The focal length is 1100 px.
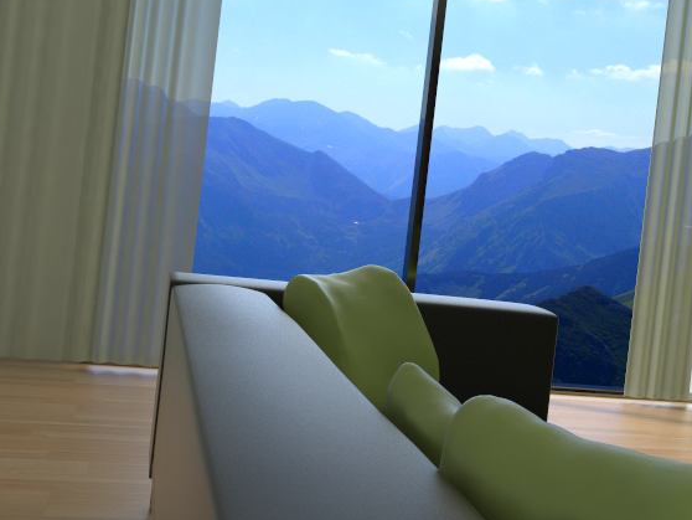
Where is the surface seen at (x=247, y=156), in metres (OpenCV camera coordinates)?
(-0.98, -1.04, 11.18)

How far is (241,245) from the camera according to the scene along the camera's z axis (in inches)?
443

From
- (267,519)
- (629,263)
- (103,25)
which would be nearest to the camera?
(267,519)

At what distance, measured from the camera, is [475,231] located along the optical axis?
11463 mm

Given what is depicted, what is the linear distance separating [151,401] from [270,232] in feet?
23.1

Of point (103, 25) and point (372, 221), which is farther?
point (372, 221)

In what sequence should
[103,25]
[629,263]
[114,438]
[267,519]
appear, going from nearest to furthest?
[267,519], [114,438], [103,25], [629,263]

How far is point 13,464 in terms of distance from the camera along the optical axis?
3.28 meters

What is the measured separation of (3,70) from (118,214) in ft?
2.46

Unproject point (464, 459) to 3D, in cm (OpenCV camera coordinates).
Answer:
(12, 19, 107)

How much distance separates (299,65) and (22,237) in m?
6.75

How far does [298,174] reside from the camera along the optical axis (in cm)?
1131

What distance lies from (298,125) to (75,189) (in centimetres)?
661

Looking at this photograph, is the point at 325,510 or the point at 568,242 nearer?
the point at 325,510

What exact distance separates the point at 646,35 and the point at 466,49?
187 cm

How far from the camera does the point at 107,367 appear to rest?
194 inches

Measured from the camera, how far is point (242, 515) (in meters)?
0.92

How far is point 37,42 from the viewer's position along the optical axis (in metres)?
4.71

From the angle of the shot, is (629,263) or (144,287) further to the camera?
(629,263)

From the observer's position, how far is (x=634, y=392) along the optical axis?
17.4 feet

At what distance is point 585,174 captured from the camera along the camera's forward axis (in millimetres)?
11240

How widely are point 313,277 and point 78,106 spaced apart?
2.53 m

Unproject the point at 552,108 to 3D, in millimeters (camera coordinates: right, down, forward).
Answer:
(2151, -1578, 11283)
